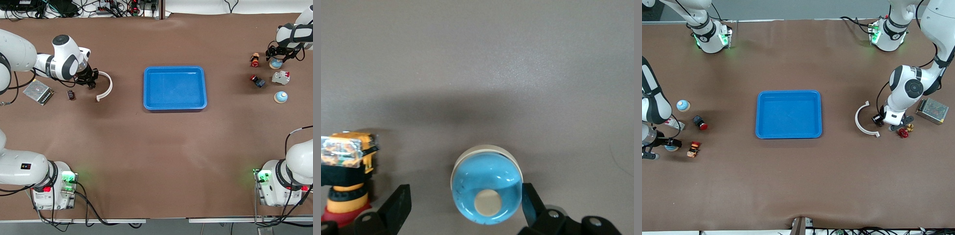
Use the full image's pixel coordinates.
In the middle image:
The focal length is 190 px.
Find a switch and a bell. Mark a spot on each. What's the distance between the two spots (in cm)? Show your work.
Switch: pixel (345, 171), depth ≈ 14.9 cm
Bell: pixel (487, 191), depth ≈ 13.9 cm
Gap in the image plane ≈ 11.3 cm
Depth gap = 14.9 - 13.9 = 1.0 cm
Total distance = √(gap in the image plane² + depth gap²) = √(11.3² + 1.0²) = 11.3 cm
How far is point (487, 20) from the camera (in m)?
0.16
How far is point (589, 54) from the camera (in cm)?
15.8
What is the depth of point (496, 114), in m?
0.17
